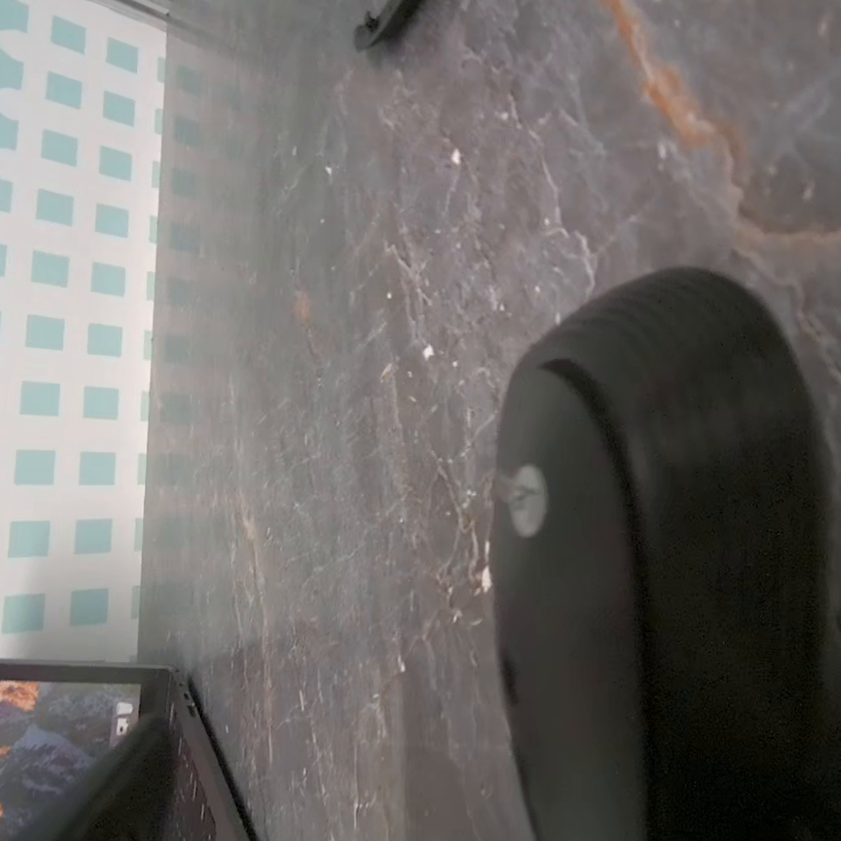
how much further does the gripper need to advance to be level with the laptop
approximately 15.7 cm
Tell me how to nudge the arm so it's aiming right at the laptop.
left: 26.1 cm, down: 27.5 cm
